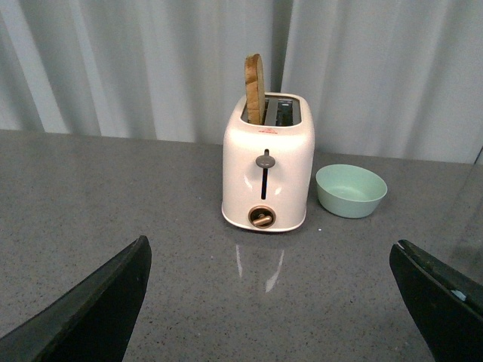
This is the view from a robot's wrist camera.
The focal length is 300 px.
Does the toaster stretch wider than 20 centimetres? Write 1 for yes and 0 for no.
=> 0
How far back from the lens is the toaster? No need to be exact. Don't use digits.
=> thirty-seven centimetres
